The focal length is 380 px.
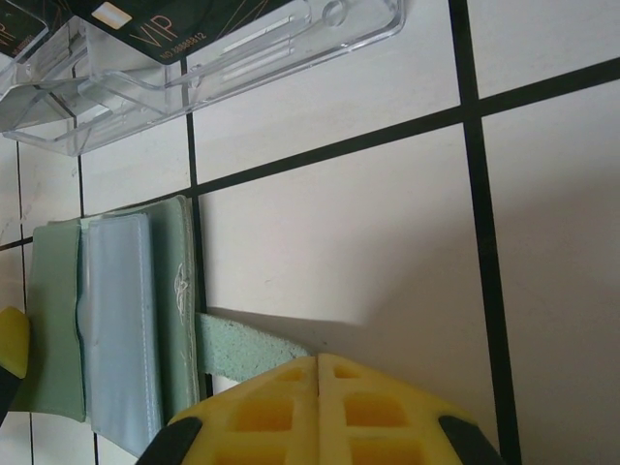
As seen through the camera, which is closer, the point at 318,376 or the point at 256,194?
the point at 318,376

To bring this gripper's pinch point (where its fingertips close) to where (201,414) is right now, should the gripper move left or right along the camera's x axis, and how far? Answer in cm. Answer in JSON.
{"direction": "left", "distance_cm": 2.1}

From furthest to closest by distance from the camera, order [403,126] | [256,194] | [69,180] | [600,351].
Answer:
1. [69,180]
2. [256,194]
3. [403,126]
4. [600,351]

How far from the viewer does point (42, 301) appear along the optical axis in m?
0.222

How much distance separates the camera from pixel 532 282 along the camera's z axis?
7.6 centimetres

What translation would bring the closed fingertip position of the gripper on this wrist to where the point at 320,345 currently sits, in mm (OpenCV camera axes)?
(1, -4, 15)

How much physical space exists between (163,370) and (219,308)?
35 millimetres

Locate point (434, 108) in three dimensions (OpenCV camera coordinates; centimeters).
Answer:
(2.9, -3.0, 8.8)

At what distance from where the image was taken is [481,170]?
0.267ft

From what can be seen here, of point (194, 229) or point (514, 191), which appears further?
point (194, 229)

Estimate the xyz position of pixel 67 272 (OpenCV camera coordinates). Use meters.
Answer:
(-0.127, 0.019, 0.199)

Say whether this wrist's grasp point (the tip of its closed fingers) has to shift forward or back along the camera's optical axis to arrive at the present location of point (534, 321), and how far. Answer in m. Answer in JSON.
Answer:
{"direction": "back", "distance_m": 0.017}

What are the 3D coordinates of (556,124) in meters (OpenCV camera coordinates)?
(0.048, -0.022, 0.073)

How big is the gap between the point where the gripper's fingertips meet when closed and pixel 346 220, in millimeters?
41

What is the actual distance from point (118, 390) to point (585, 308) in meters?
0.163

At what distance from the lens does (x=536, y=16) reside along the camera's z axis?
7.5cm

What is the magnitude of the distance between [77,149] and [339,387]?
20.1cm

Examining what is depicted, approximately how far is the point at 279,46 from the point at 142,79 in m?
0.080

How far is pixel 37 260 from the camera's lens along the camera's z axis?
0.224m

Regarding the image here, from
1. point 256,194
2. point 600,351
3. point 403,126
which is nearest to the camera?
point 600,351

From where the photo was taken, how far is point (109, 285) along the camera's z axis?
0.160m

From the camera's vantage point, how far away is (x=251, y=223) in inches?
4.91

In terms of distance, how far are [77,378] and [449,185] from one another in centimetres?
20.4

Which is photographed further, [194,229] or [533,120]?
[194,229]

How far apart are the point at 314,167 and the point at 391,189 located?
0.025 meters

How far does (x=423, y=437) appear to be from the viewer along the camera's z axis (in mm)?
57

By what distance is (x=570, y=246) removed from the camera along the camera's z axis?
0.072 m
